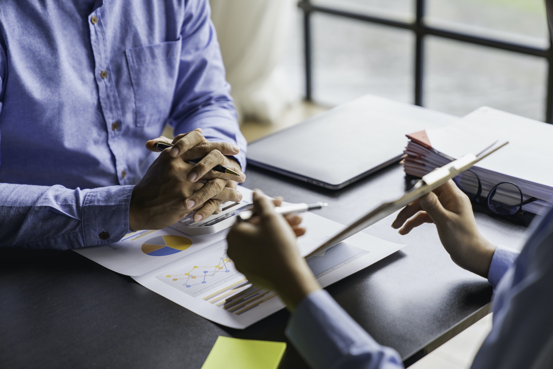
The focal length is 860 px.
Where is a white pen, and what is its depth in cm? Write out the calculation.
Pixel: (287, 209)
Edges: (237, 215), (327, 203)
Apparent size = sqrt((327 - 237)^2 + (215 - 203)^2) = 91 px
Physical size: about 10.0 cm
Distance = focal length * physical size / apparent size = 860 * 10.0 / 91 = 94.5 cm
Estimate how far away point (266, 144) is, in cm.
142.7
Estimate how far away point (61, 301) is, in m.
1.01
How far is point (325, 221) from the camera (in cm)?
115.9
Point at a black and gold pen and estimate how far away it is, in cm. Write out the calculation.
Pixel: (215, 168)
Edges: (156, 144), (239, 176)
Apparent size = sqrt((239 - 156)^2 + (176 - 144)^2) = 89 px
Physical size: about 12.8 cm
Distance = focal length * physical size / apparent size = 860 * 12.8 / 89 = 123.7 cm
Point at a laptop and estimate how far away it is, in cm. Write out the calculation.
Pixel: (344, 141)
Edges: (248, 163), (455, 116)
Apparent size = sqrt((455 - 248)^2 + (163 - 116)^2) = 212 px
Physical size: about 34.8 cm
Distance = focal length * physical size / apparent size = 860 * 34.8 / 212 = 141.2 cm
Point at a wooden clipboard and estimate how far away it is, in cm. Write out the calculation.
Pixel: (411, 194)
Edges: (307, 256), (507, 141)
Apparent size = sqrt((507 - 307)^2 + (256 - 141)^2) = 231 px
Physical size: about 25.4 cm
Distance = focal length * physical size / apparent size = 860 * 25.4 / 231 = 94.6 cm
